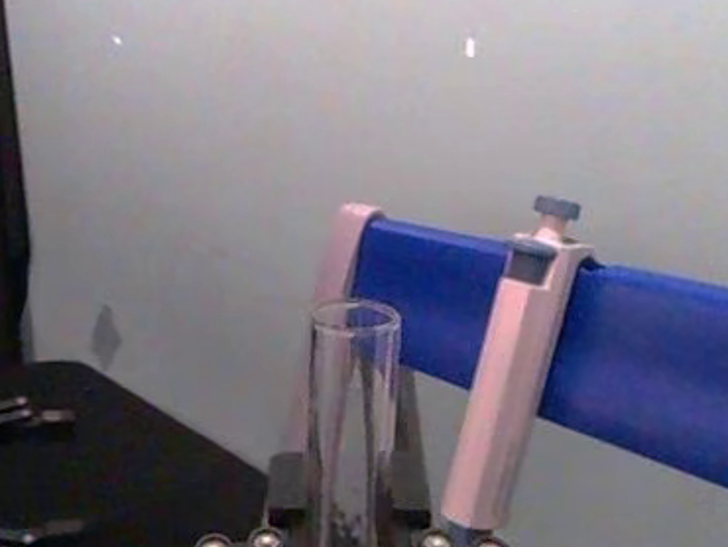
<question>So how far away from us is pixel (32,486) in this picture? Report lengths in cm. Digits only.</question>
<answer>63.4</answer>
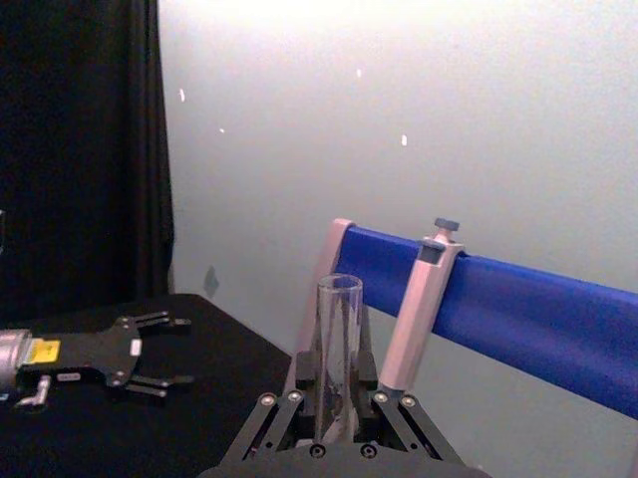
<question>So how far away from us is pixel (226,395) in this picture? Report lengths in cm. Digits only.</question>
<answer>54.3</answer>
